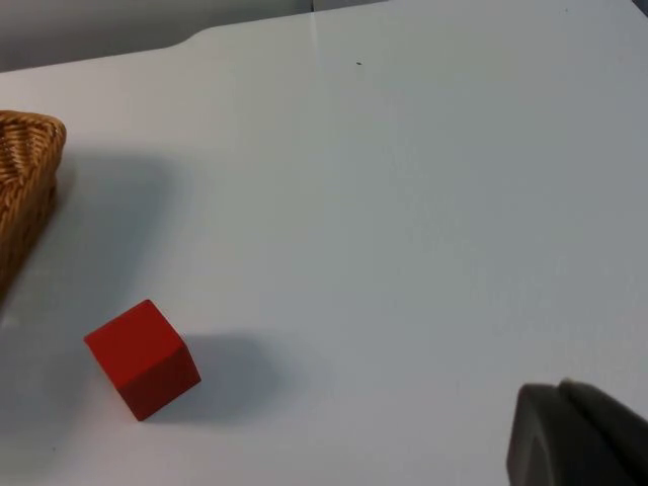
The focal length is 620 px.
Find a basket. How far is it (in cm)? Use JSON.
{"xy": [25, 182], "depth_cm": 49.1}
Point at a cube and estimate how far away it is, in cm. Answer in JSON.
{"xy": [143, 356], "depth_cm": 39.5}
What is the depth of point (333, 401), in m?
0.425
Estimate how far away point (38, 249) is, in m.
0.530
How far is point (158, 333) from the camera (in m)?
0.407
